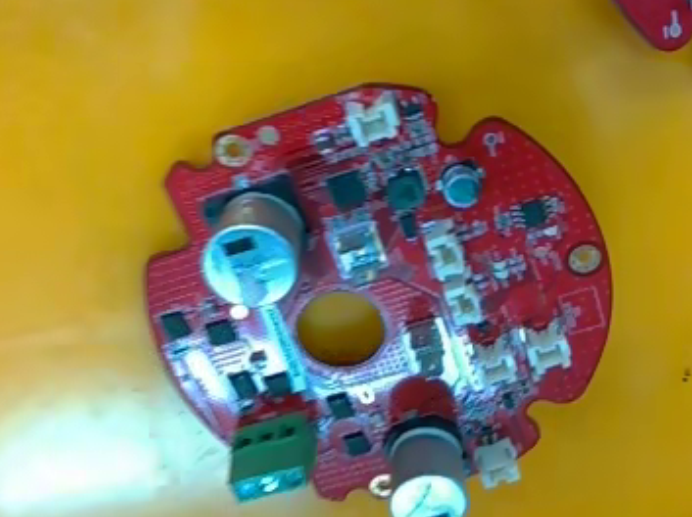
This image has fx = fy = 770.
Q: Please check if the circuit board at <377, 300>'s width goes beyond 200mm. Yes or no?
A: No.
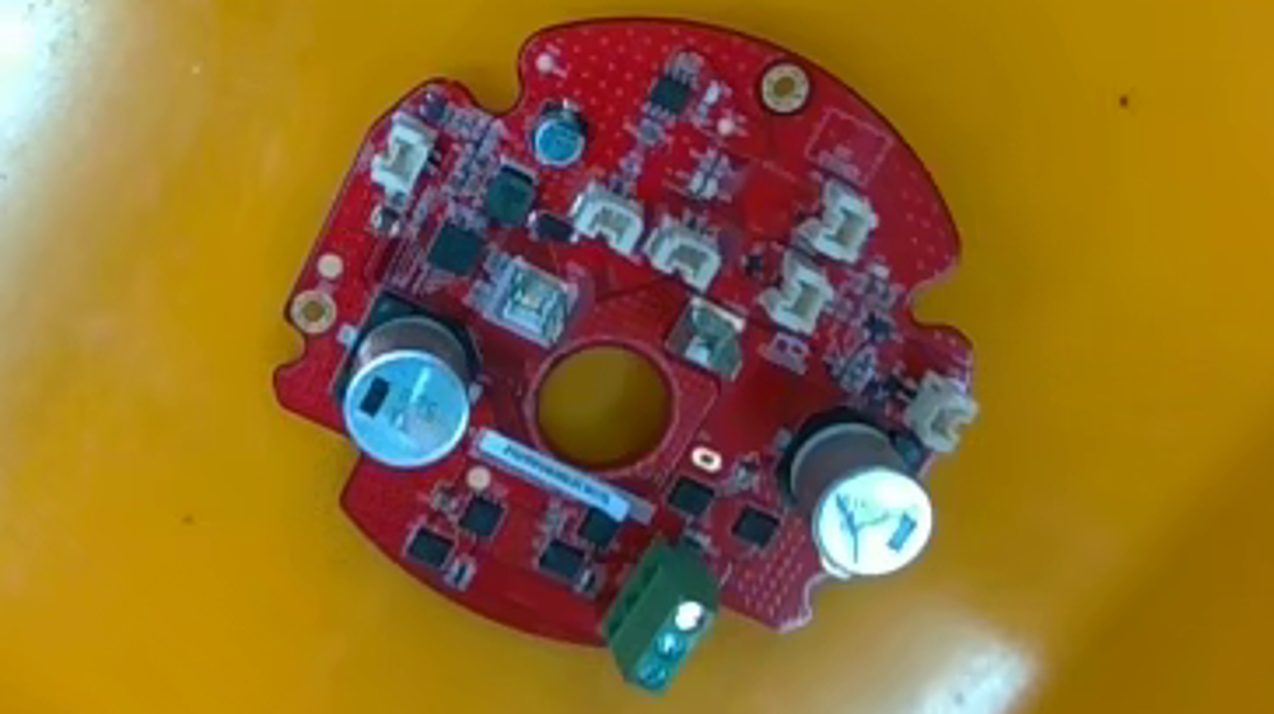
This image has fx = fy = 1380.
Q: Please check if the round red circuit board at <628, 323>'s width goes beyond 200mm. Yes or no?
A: No.
